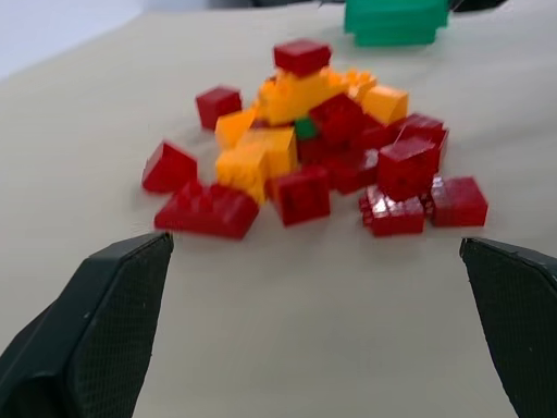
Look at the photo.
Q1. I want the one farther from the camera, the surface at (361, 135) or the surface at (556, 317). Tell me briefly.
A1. The surface at (361, 135) sits farther back.

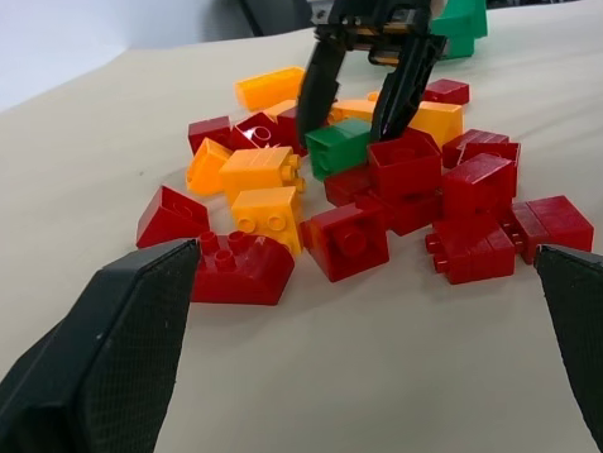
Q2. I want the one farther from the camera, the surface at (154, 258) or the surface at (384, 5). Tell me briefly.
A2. The surface at (384, 5) sits farther back.

